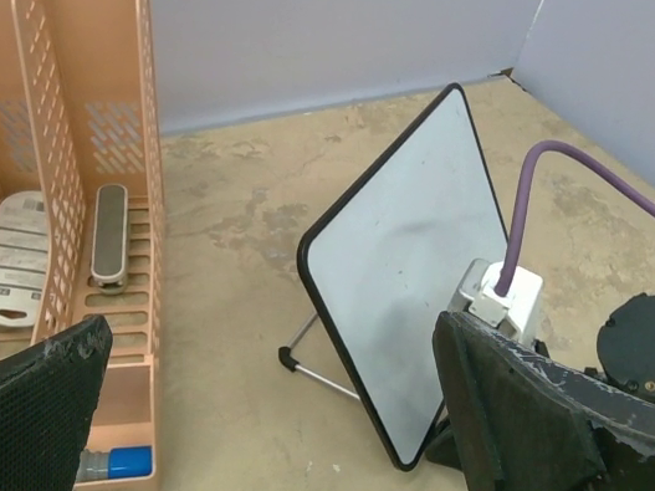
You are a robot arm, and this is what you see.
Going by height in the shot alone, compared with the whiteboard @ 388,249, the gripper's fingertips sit lower.
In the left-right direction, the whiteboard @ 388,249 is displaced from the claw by 64 millimeters right.
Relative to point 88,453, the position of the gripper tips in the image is higher.
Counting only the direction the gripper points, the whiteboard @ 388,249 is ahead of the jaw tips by 171 millimeters.
